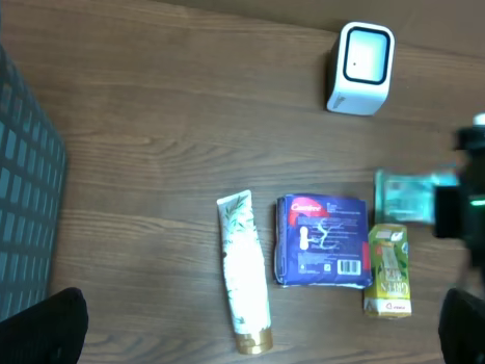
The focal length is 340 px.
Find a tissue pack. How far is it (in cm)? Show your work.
Location: (322, 249)
Opposite edges: (277, 238), (367, 242)
Span in the image = √((367 − 277)² + (242 − 238)²) = 90 px
True span ≈ 12.6 cm
Distance from the camera = focal length × true span ÷ span in the image = 340 × 12.6 ÷ 90 = 47.6 cm
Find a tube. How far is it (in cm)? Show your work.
Location: (243, 266)
Opposite edges: (235, 194), (253, 354)
Span in the image = √((253 − 235)² + (354 − 194)²) = 161 px
True span ≈ 21.1 cm
Distance from the camera = focal length × true span ÷ span in the image = 340 × 21.1 ÷ 161 = 44.6 cm
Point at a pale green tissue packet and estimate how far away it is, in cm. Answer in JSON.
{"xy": [407, 204], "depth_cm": 48.9}
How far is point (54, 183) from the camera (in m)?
0.429
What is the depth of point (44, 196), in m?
0.400
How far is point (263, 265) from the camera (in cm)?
46.1
